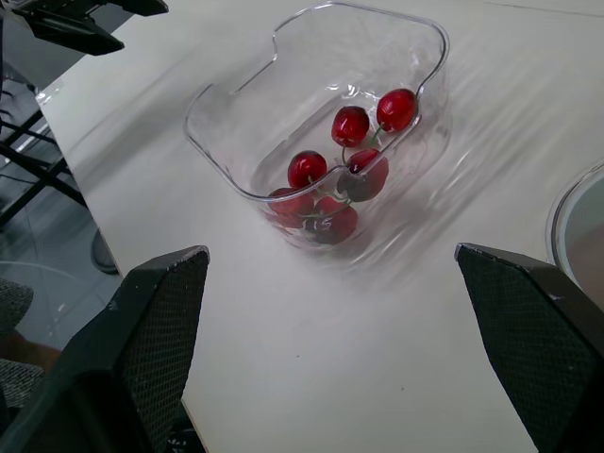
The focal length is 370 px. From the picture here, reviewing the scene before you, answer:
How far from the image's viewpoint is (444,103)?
27.1cm

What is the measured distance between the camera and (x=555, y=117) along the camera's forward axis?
0.758ft

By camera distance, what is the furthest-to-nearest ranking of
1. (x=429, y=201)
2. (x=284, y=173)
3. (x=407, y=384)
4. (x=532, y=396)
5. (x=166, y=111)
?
(x=166, y=111), (x=284, y=173), (x=429, y=201), (x=407, y=384), (x=532, y=396)

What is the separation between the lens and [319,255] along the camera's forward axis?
250 millimetres

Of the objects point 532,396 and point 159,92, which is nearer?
point 532,396

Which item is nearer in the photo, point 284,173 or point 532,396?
point 532,396

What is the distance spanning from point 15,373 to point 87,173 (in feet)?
1.466

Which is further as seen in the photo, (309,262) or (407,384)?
(309,262)

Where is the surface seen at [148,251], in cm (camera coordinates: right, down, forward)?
(-13.6, 2.1, 32.4)

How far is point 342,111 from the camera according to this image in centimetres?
27.7

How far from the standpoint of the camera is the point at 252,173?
0.325 meters

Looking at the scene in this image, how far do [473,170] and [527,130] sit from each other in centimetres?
4.4

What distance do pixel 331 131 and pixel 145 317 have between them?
0.246 meters

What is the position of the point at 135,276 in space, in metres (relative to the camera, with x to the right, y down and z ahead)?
(-0.033, 0.010, 0.073)

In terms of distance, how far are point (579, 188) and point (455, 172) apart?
4.53 inches

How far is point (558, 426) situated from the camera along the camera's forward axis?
64mm

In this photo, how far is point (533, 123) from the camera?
236 mm

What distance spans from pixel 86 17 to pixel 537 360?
37.0 cm

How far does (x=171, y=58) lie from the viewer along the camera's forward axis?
527mm

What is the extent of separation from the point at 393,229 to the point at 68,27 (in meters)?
0.287

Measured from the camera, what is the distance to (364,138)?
11.46 inches

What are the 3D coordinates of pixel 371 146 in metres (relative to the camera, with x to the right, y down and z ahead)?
(0.053, -0.063, 0.284)

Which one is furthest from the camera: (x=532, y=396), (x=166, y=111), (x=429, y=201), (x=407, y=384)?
(x=166, y=111)
